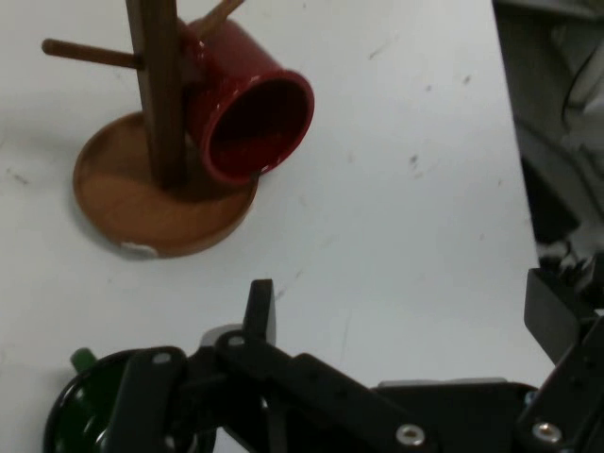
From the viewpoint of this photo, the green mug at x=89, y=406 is 33.1 cm away.
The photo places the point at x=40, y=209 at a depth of 46.4 cm.
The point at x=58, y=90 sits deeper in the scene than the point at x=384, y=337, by 8.9 cm.
